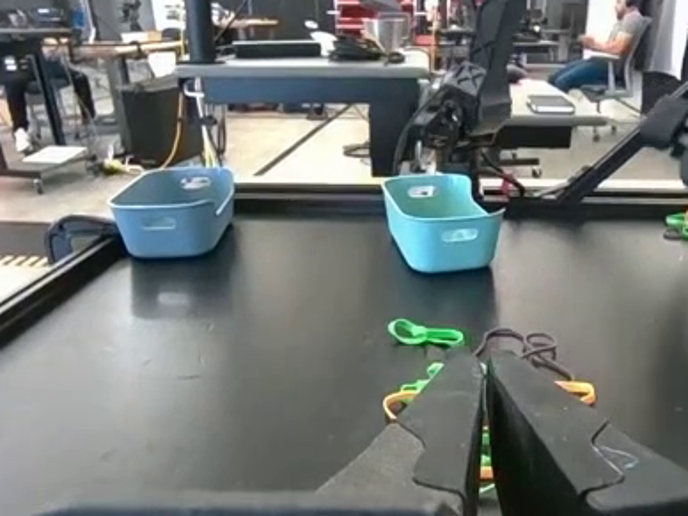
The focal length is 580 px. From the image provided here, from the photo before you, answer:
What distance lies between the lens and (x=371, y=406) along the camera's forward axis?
362mm

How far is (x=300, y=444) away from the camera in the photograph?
337 mm

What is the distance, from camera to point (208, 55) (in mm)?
1083

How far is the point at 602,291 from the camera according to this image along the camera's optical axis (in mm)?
483

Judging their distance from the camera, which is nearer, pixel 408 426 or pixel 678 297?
pixel 408 426

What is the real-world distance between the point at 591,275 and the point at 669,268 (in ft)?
0.267

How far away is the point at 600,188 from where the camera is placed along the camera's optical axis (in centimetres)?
70.2

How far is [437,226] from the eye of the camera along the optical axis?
1.682ft

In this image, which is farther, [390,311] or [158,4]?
[158,4]

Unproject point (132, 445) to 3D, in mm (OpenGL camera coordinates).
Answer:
(-120, -108, -348)

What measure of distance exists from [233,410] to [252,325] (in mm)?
107

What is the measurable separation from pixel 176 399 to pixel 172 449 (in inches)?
1.91

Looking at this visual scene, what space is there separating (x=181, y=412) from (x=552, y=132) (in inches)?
33.53

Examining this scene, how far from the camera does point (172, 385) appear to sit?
0.403 meters

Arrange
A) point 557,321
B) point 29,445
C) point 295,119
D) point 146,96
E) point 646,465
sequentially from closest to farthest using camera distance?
point 646,465
point 29,445
point 557,321
point 146,96
point 295,119

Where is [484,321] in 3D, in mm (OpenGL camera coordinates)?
(113, -51, -449)

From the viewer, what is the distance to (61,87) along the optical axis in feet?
13.376

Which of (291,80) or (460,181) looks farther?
(291,80)

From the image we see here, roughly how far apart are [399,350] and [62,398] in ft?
0.736

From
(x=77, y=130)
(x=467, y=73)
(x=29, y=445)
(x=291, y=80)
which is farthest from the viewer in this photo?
(x=77, y=130)

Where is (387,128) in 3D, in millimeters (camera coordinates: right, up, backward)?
(82, 236, -1058)

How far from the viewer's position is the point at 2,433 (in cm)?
37.1

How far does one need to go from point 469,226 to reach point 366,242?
142 millimetres
